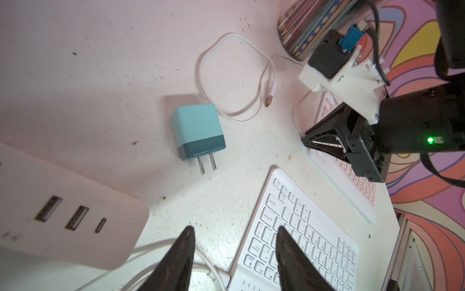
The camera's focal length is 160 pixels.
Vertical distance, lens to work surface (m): 0.162
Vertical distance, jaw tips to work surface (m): 0.074
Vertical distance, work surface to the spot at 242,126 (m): 0.000
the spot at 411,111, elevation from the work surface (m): 0.126
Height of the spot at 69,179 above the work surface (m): 0.024
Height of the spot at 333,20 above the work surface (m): 0.074
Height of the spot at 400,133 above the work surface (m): 0.115
